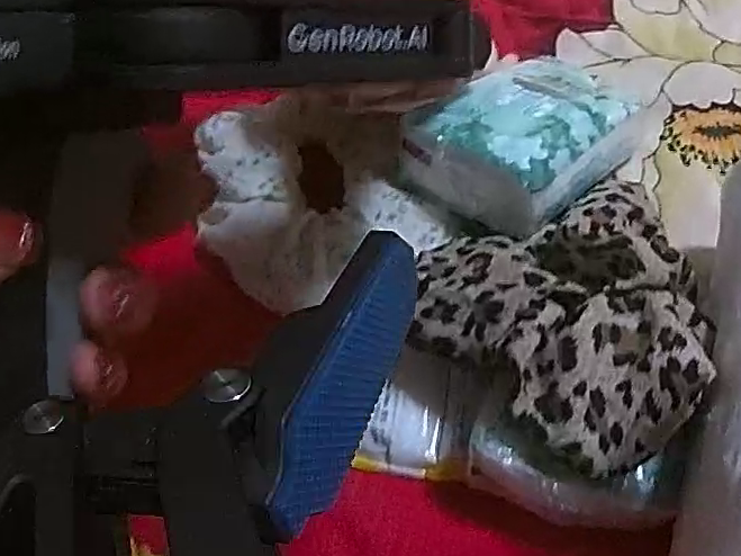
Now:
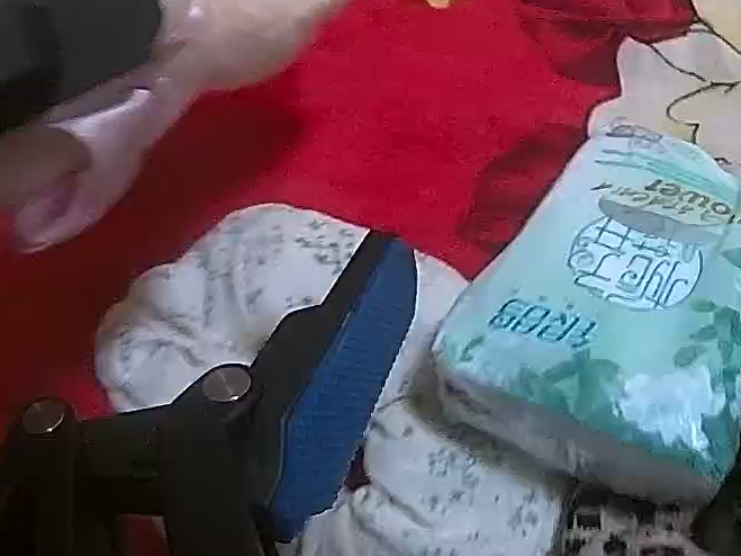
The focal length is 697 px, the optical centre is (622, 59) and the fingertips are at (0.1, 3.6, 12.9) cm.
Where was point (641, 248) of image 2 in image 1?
[526, 94]
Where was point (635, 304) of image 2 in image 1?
[513, 110]
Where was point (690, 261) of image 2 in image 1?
[552, 103]
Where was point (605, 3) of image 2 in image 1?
[557, 8]
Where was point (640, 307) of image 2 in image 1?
[515, 112]
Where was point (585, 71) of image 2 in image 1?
[535, 45]
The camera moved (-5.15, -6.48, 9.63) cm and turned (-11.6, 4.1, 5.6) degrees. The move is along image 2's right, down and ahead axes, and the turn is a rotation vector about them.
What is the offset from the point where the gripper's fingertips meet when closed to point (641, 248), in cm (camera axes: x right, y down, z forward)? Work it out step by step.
Same point in image 1: (526, 94)
Lens distortion: small
Corrected for the turn = (526, 94) rotated by (11.6, -4.1, -5.6) degrees = (470, -36)
Parallax in y = -36 − 248 = -284 px
Pixels from centre = -36 − 59 = -95 px
Depth = (focal length × move down − pixels from centre × move ahead) / parallax = (697 × (-6.48) − (-95) × 9.63) / (-284) = (-4516.56 − (-914.85)) / (-284) = -3601.71 / (-284) = 12.7 cm
Right of the camera = (x − centre x) × depth / focal length = (641 − 622) × 12.7 / 697 = 0.3 cm
Down from the camera = (y − centre y) × depth / focal length = (248 − 59) × 12.7 / 697 = 3.4 cm
From the fingertips = (right, down, depth) − fingertips = (0.3, 3.4, 12.7) − (0.1, 3.6, 12.9) = (0.2, -0.2, -0.2) cm
Is that point where the fingertips would close? yes
